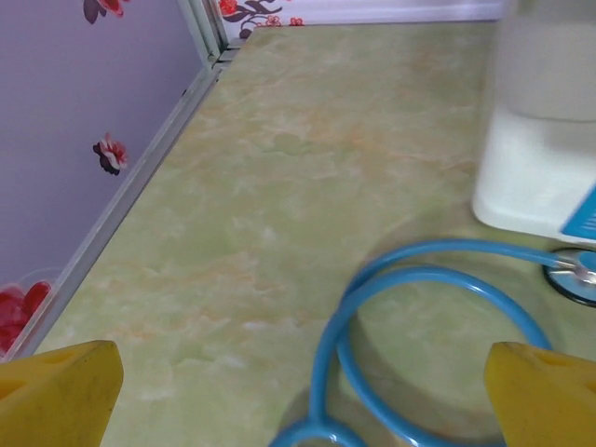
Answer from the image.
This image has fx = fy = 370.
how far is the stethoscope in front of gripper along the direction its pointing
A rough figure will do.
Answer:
4 in
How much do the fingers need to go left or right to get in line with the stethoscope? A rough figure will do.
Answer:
6 in right
